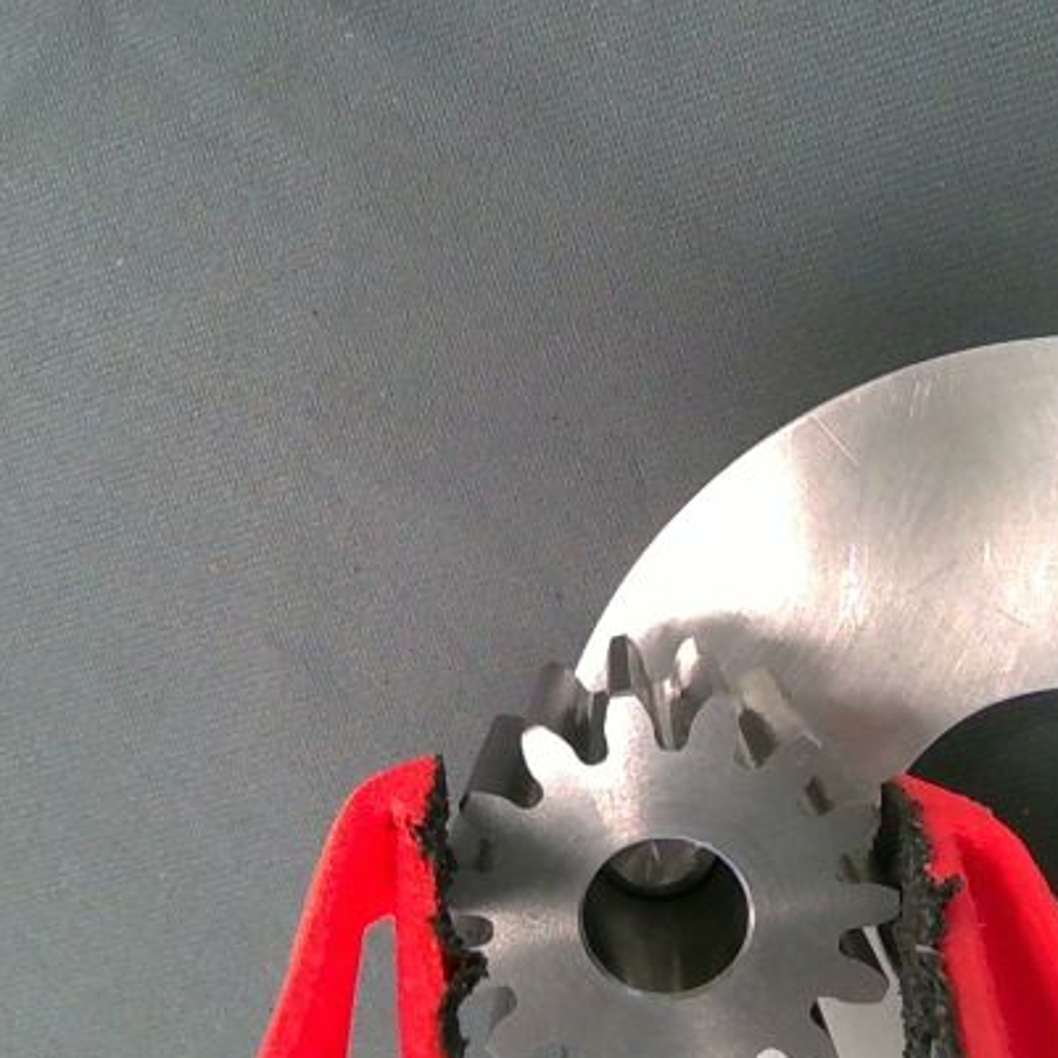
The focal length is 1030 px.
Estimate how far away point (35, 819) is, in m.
0.15
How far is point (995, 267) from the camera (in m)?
0.13
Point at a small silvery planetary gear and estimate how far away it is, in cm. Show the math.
Pixel: (663, 901)
Edges: (478, 769), (818, 1011)
Size in pixels = sqrt((818 - 478)^2 + (1011 - 769)^2) = 417 px
Real size: about 3.6 cm
Depth = focal length * real size / size in pixels = 1030 * 3.6 / 417 = 8.9 cm
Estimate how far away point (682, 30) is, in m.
0.13
